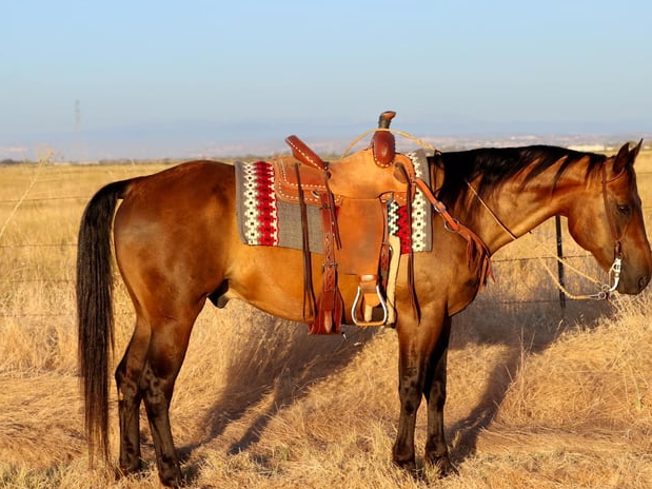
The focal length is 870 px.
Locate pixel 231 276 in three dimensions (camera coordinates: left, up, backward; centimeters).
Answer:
(51, -17, -472)

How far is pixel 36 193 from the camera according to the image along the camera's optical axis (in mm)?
23232

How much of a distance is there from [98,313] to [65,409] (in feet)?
4.79

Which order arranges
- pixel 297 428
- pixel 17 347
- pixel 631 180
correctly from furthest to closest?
1. pixel 17 347
2. pixel 297 428
3. pixel 631 180

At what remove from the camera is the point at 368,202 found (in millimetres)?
4708

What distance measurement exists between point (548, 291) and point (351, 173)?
13.2 ft

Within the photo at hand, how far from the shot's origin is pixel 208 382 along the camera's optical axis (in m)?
6.39

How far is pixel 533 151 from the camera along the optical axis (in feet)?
16.0

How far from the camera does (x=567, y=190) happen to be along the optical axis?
15.6ft

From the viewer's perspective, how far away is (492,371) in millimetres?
6364

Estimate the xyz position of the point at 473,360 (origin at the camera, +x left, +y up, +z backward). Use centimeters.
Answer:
(-112, -88, -652)

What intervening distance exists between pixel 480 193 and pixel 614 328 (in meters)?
2.34

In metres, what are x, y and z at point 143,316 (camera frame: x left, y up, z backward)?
(1.01, -0.40, -4.82)

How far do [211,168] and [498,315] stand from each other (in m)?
3.48

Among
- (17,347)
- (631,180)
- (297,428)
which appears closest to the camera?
(631,180)

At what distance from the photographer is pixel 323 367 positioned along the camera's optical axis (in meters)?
6.68

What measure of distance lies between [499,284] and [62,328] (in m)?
4.13

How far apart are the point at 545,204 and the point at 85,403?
2749mm

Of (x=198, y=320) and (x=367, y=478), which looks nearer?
(x=367, y=478)

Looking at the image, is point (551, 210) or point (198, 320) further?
point (198, 320)

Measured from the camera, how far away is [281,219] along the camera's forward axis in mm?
4637

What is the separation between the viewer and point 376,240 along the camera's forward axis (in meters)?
4.65

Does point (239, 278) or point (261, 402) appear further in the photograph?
point (261, 402)
